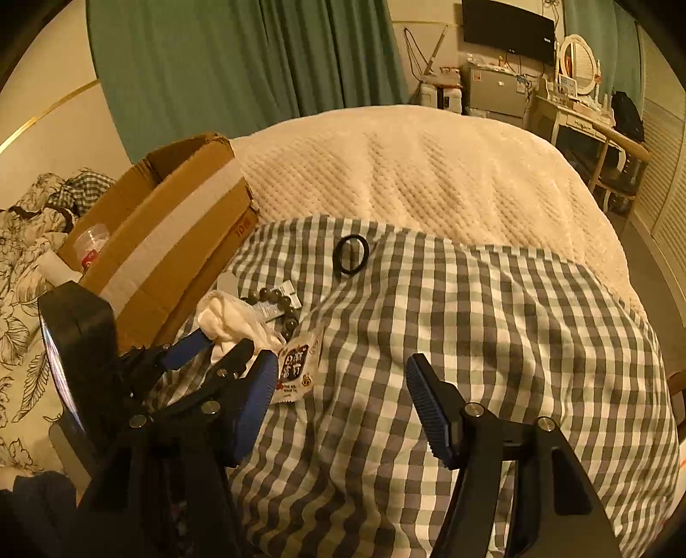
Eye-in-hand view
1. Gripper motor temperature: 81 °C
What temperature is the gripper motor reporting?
The gripper motor is reporting 81 °C.
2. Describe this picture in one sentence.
Black gripper jaws reach over a bed with a checked cloth, a cardboard box and a few small items on it, with a television and a dressing table in the background.
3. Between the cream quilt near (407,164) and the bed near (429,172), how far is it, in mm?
That's roughly 33 mm.
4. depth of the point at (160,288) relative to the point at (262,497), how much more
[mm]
86 mm.
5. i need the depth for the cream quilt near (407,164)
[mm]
About 329 mm from the camera.
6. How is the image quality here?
The room is lit well enough to see, but the picture is slightly soft and has dark, curved corners from a wide-angle lens.
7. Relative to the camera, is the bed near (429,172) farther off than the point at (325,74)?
No.
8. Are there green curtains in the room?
Yes, there are.
